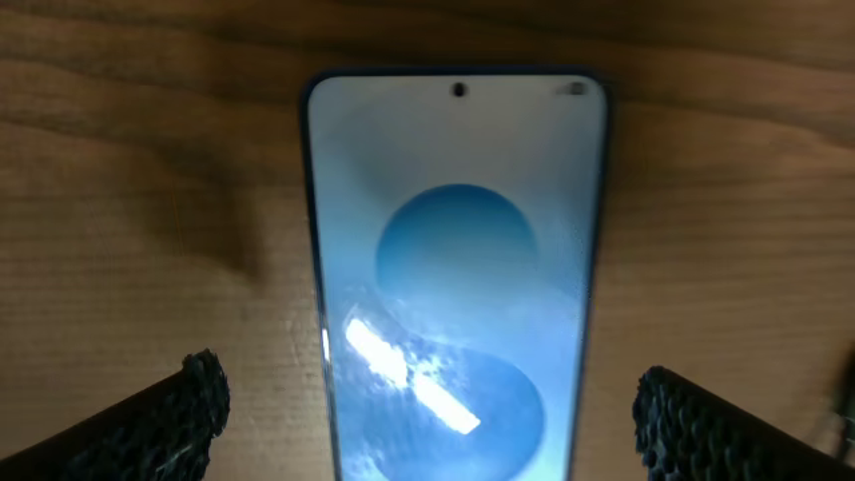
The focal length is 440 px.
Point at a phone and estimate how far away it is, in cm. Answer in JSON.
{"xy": [456, 152], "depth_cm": 11.0}
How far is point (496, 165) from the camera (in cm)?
11.1
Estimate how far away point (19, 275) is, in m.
0.115
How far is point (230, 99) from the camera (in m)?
0.106
